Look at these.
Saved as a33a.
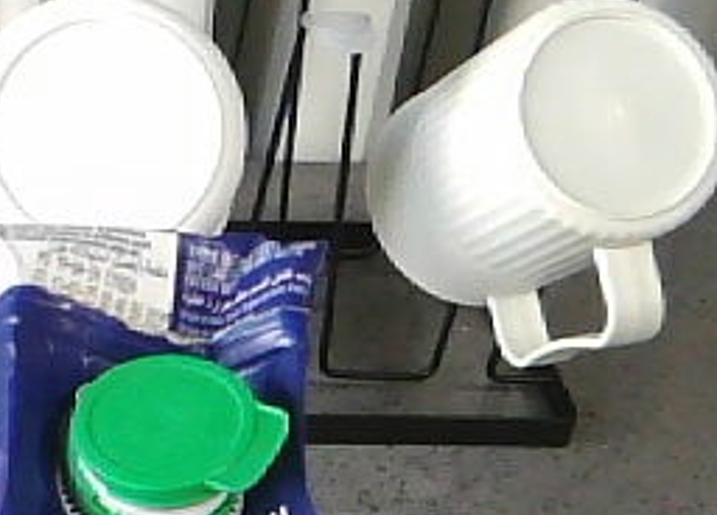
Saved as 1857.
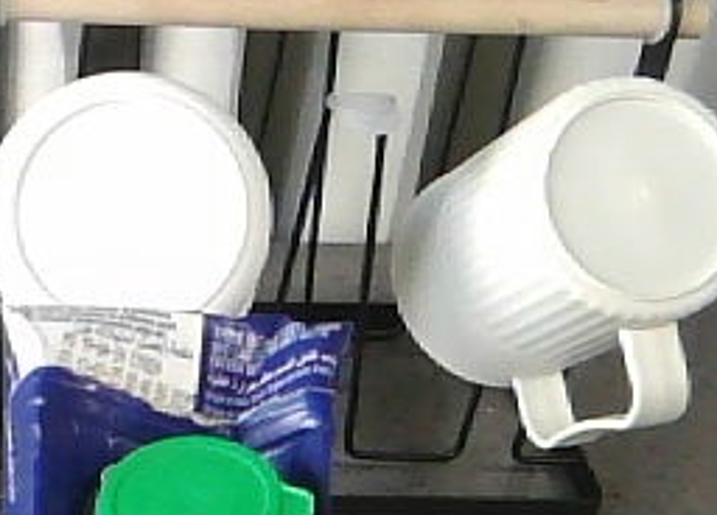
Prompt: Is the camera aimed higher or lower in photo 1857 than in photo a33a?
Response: Higher

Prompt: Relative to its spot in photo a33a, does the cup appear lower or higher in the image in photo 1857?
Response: Lower

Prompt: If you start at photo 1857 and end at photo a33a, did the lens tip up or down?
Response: Down

